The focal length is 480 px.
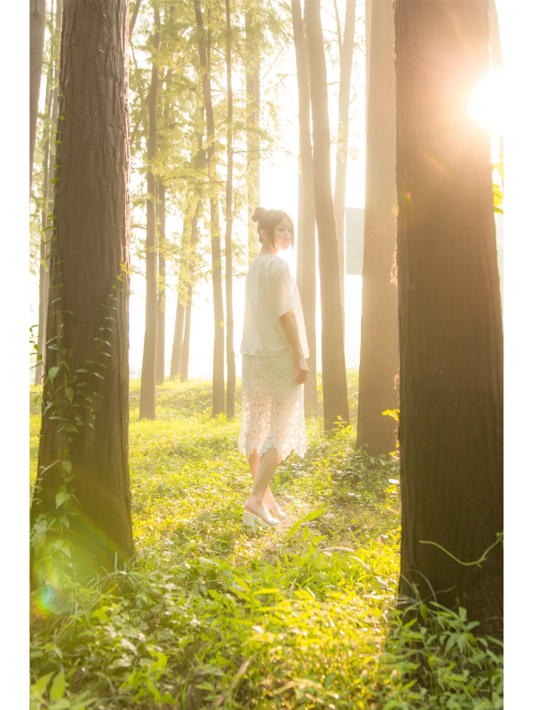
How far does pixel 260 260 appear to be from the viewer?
385cm

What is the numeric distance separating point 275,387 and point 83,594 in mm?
1988

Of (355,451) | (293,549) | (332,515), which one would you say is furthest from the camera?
(355,451)

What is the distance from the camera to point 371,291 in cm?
569

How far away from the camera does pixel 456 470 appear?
2.06m

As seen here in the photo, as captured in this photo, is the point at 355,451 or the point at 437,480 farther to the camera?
the point at 355,451

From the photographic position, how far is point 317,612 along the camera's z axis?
197 cm

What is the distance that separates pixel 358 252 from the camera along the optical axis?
41.5ft

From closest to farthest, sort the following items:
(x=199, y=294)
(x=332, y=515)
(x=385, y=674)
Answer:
1. (x=385, y=674)
2. (x=332, y=515)
3. (x=199, y=294)

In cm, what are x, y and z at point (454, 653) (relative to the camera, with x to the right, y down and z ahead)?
(71, 112, 182)

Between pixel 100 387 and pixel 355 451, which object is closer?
pixel 100 387

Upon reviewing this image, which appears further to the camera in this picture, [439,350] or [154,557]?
[154,557]

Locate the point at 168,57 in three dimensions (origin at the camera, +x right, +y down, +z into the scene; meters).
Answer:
(-2.02, -6.14, 10.00)

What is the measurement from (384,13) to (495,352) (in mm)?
5498

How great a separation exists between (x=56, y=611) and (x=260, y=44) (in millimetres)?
11495

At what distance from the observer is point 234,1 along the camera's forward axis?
996cm

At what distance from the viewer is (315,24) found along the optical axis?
7.45m

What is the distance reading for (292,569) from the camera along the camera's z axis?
8.25 ft

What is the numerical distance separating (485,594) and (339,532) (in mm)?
1655

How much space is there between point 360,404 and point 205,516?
8.26ft

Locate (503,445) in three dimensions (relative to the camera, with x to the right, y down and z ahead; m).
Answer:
(1.01, 0.39, 2.06)

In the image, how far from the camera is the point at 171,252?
12.1 metres

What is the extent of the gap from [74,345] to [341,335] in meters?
4.91
